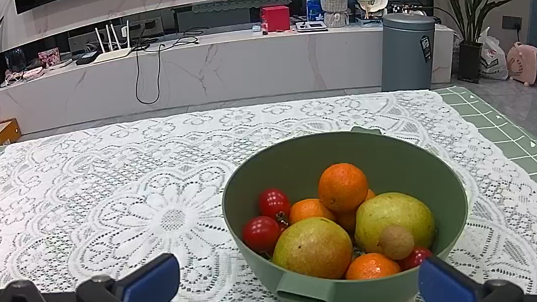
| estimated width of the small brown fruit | 1.2 inches. |
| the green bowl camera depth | 9.4 inches. |
